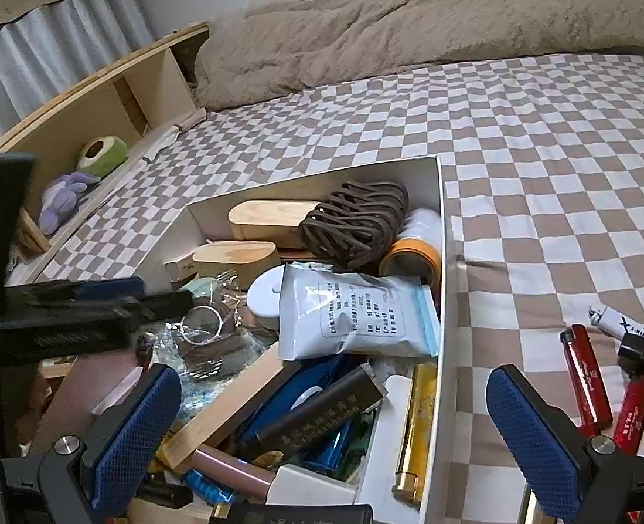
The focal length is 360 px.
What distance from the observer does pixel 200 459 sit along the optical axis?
16.2 centimetres

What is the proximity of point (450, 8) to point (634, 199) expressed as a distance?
2.479ft

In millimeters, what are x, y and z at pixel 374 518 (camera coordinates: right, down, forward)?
(23, 116, 134)

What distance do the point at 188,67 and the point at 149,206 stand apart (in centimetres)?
70.6

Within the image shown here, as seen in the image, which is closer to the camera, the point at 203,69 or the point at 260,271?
the point at 260,271

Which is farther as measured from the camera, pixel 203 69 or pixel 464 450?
pixel 203 69

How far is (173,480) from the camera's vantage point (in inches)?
7.05

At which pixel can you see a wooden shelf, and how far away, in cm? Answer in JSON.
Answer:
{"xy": [98, 118], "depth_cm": 98.4}

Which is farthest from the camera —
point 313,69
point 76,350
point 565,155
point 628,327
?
point 313,69

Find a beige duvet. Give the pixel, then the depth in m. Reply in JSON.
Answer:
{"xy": [479, 19], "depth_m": 0.698}

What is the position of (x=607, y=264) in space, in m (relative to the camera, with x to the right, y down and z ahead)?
(0.258, 0.002, 0.254)

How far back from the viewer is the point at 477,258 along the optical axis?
1.046 feet

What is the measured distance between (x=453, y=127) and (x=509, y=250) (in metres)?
0.297

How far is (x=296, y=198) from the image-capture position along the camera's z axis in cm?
32.5

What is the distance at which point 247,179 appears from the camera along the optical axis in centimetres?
63.7

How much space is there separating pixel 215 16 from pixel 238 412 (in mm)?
1366

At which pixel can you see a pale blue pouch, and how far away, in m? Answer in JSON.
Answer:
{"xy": [359, 318], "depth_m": 0.203}

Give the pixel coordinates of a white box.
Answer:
(441, 236)

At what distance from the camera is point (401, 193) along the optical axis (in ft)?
0.912

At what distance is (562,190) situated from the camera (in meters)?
0.344

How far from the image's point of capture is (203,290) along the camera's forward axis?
273 mm
